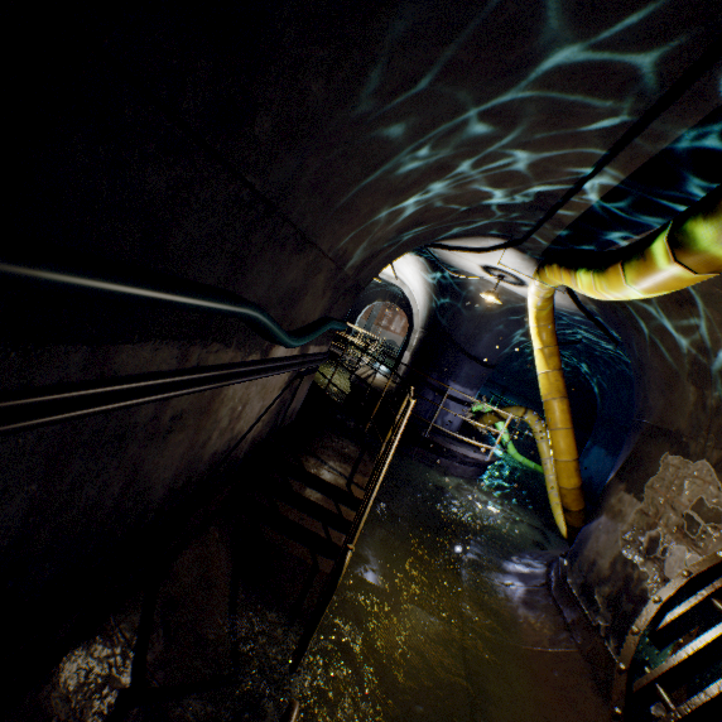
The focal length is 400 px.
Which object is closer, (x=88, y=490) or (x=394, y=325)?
(x=88, y=490)

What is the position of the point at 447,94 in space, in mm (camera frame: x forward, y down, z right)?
(2309, -1536, 498)

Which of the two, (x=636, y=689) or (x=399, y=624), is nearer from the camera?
(x=636, y=689)

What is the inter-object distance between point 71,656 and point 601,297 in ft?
14.6

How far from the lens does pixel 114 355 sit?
5.92 ft

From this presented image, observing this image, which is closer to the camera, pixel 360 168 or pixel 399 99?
pixel 399 99

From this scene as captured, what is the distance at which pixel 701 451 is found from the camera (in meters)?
4.34

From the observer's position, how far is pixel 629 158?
287 centimetres

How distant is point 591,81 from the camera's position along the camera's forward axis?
2364mm

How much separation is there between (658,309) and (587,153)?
2.62m

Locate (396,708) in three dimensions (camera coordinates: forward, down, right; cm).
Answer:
(345, 297, 31)

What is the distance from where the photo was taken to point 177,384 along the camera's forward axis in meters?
2.44

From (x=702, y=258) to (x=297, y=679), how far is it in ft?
13.6

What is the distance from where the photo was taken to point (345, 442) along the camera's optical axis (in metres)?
6.27

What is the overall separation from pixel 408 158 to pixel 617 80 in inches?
51.7

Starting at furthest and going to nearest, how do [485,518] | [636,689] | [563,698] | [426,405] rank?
[426,405], [485,518], [563,698], [636,689]

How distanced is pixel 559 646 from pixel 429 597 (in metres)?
1.56

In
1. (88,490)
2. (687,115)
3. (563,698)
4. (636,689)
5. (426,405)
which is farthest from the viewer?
(426,405)

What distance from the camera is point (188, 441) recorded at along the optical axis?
2987mm

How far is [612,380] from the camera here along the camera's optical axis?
12.7 metres

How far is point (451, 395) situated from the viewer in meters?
10.9

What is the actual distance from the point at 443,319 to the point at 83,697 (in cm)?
978

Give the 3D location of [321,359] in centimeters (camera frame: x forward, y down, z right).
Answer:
(576, -3, -56)
